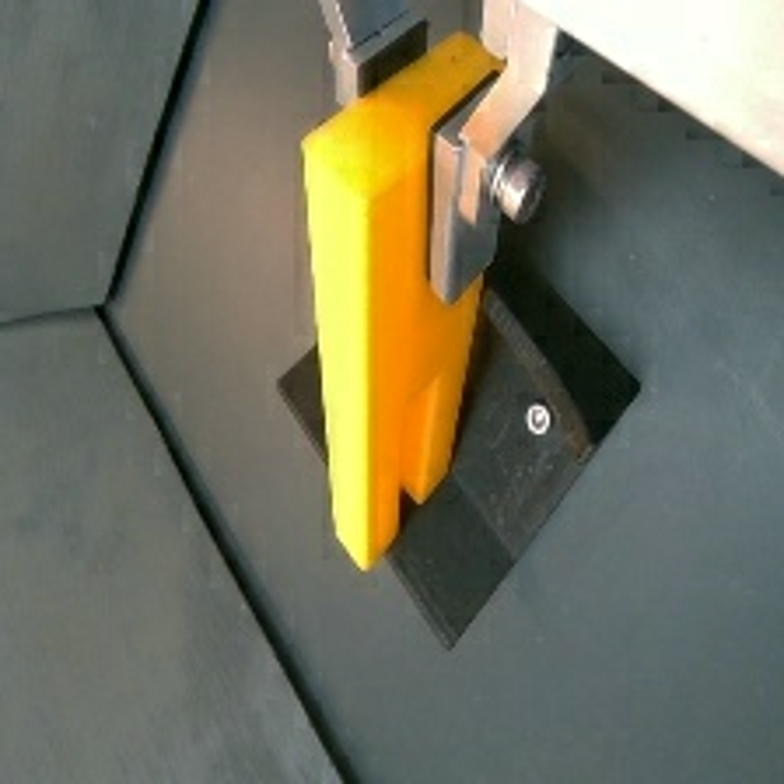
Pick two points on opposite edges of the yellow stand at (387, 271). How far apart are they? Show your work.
Physical size ≈ 15.1 cm
Edge pixels: (361, 564), (405, 73)
Apparent size = sqrt((405 - 361)^2 + (564 - 73)^2) = 493 px
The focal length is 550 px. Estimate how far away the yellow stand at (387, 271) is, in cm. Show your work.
Depth = focal length * physical size / apparent size = 550 * 15.1 / 493 = 16.8 cm
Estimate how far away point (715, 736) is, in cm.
20.3
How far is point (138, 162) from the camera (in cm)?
35.3
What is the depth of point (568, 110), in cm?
21.5
